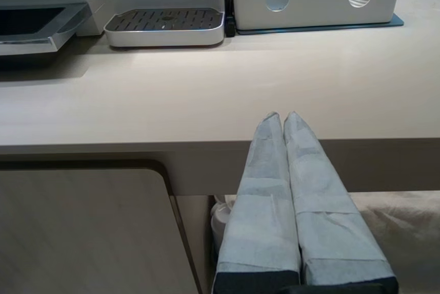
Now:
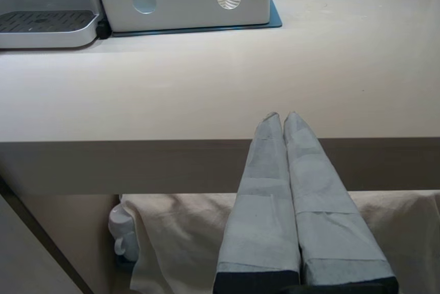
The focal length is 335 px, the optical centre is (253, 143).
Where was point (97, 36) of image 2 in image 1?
[225, 34]
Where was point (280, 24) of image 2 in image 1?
[401, 23]
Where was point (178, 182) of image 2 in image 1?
[352, 181]
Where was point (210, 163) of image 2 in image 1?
[395, 161]
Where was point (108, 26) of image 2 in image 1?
[235, 24]
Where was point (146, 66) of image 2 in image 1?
[293, 64]
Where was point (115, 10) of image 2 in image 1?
[245, 8]
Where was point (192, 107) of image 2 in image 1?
[368, 105]
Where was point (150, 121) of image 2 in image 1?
[334, 119]
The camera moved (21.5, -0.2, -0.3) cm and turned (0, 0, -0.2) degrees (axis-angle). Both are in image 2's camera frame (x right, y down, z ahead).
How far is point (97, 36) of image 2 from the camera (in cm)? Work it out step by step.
Match in image 1: (225, 34)
Lens distortion: small
Without the rotation = (225, 34) rotated by (0, 0, 0.2) degrees = (225, 34)
Disparity in x = 225 - 97 = 128 px
Pixels from centre = 225 - 253 = -28 px
Depth = (focal length * move right - pixels from centre * move ahead) / disparity = (335 * 21.5 - (-28) * (-0.3)) / 128 = (7202.5 - 8.4) / 128 = 7194.1 / 128 = 56.2 cm
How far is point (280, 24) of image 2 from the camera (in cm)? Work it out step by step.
Match in image 1: (401, 23)
Lens distortion: small
Without the rotation = (401, 23) rotated by (0, 0, 0.2) degrees = (401, 24)
Disparity in x = 401 - 280 = 121 px
Pixels from centre = 401 - 253 = 148 px
Depth = (focal length * move right - pixels from centre * move ahead) / disparity = (335 * 21.5 - 148 * (-0.3)) / 121 = (7202.5 - (-44.4)) / 121 = 7246.9 / 121 = 59.9 cm
